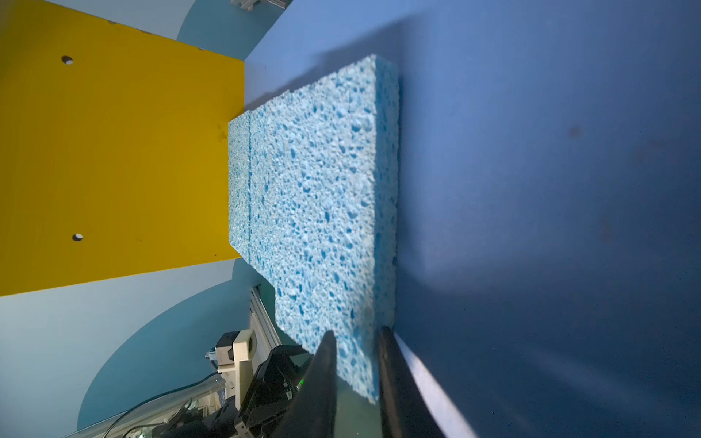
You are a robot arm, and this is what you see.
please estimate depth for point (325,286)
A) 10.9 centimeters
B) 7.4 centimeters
A
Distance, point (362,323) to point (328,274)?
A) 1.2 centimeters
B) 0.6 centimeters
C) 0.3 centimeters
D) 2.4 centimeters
D
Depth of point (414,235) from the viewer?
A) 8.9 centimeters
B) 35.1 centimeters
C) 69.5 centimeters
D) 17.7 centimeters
A
